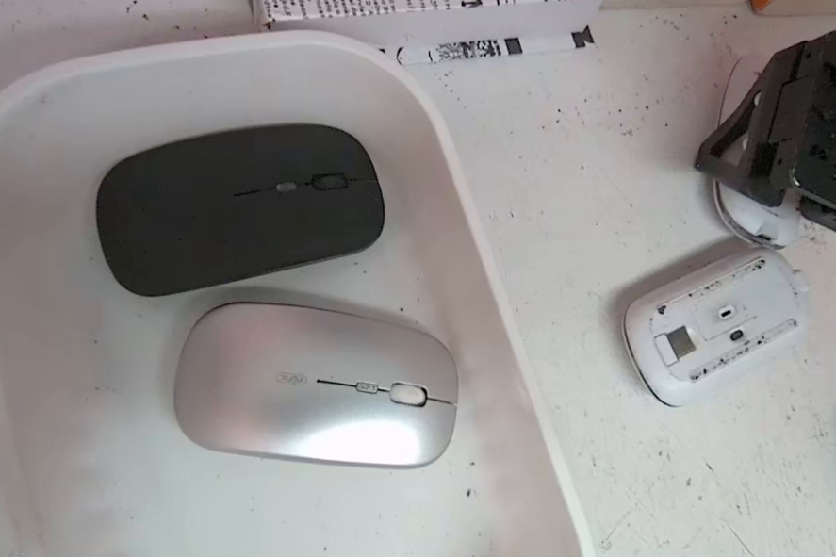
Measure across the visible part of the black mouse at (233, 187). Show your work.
Real span ~ 5.7 cm
Opposite edges: (222, 132), (253, 276)
Span in pixels = sqrt((253 - 222)**2 + (276 - 132)**2) = 147 px
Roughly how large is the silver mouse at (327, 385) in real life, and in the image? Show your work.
Real span ~ 10.9 cm
Opposite edges: (177, 370), (456, 398)
Span in pixels = sqrt((456 - 177)**2 + (398 - 370)**2) = 280 px
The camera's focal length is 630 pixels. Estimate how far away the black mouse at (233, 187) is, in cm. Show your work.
Distance from the camera = focal length * real span / span in pixels = 630 * 5.7 / 147 = 24.4 cm
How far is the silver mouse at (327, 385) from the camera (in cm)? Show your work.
Distance from the camera = focal length * real span / span in pixels = 630 * 10.9 / 280 = 24.5 cm
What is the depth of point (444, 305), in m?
0.284
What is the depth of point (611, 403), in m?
0.317
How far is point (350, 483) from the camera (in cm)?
26.7
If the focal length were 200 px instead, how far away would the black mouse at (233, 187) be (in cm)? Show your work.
Distance from the camera = focal length * real span / span in pixels = 200 * 5.7 / 147 = 7.8 cm
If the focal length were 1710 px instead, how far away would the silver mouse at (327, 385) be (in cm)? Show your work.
Distance from the camera = focal length * real span / span in pixels = 1710 * 10.9 / 280 = 66.6 cm
